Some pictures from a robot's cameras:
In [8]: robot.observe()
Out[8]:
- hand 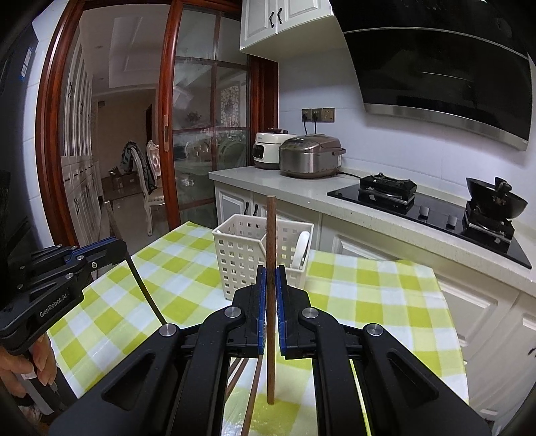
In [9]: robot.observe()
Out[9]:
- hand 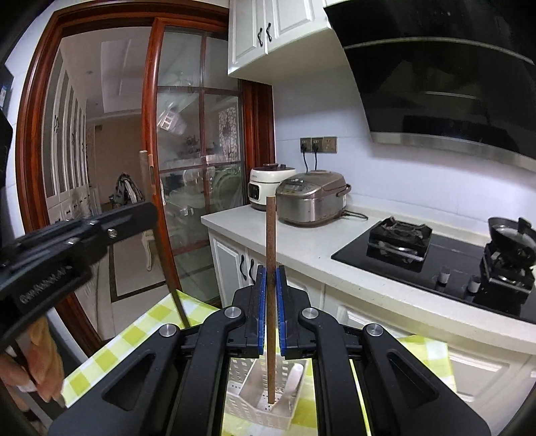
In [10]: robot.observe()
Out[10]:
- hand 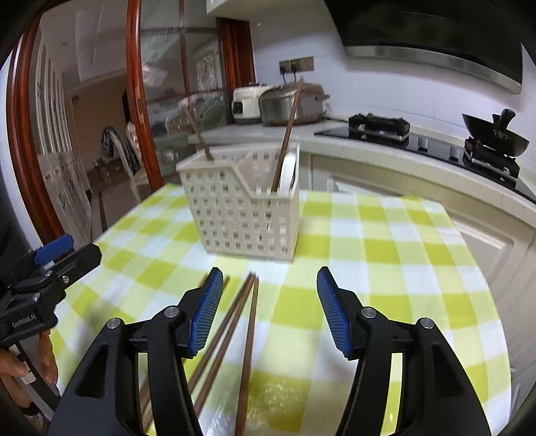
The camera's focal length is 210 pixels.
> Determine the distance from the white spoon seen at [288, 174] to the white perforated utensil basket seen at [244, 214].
7.8 cm
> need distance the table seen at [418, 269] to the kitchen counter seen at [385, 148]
34.8 cm
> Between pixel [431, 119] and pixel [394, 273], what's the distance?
90.3 cm
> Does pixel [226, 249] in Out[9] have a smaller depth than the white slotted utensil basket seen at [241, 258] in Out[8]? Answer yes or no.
no
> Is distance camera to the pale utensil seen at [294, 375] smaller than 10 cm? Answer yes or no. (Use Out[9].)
no
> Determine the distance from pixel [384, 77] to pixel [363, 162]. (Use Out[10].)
68.5 cm
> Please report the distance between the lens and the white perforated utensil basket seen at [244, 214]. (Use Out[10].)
26.3 cm
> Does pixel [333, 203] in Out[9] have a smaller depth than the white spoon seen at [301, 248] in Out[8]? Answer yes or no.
no
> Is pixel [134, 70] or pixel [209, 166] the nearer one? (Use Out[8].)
pixel [209, 166]
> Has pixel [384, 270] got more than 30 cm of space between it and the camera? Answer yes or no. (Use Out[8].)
yes
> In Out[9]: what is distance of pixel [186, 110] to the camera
103.8 cm
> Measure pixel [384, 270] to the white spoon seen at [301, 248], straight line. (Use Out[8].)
26.9 cm
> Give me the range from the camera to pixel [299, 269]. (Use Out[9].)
60.9 cm
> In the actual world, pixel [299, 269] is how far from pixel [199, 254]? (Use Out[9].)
92.2 cm
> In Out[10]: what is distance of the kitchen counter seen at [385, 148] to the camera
45.8 cm
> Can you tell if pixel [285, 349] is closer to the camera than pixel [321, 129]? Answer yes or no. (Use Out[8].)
yes
